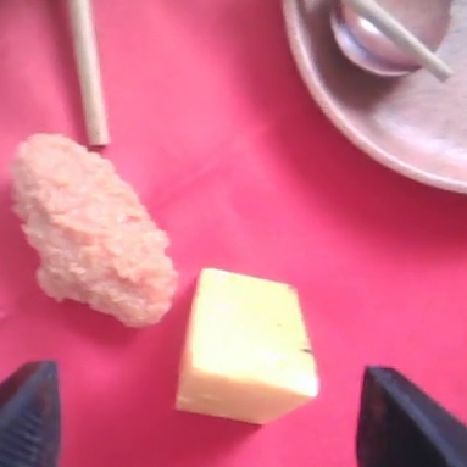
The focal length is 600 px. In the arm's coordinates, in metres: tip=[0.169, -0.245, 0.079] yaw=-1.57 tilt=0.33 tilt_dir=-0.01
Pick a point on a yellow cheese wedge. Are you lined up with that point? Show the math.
Yellow cheese wedge: at (249, 371)
Going straight down, the gripper lands at: (216, 368)
Offset right in the picture ~ 0.009 m
Offset up in the picture ~ -0.001 m
Picture right, in the arm's axes = (cos(yaw), sin(yaw)) = (cos(-1.57), sin(-1.57)) = (0.001, -1.000)
Picture up, in the arm's axes = (-sin(yaw), cos(yaw)) = (1.000, 0.001)
Move = offset right * picture right + offset up * picture up = 0.009 * (0.001, -1.000) + (-0.001) * (1.000, 0.001) = (-0.001, -0.009) m
Target = tip + move = (0.169, -0.245) + (-0.001, -0.009) = (0.168, -0.254) m
Length of the move = sqrt((-0.001)**2 + (-0.009)**2) = 0.009 m
Lined up (within 0.02 m)? 0.009 < 0.02, so yes
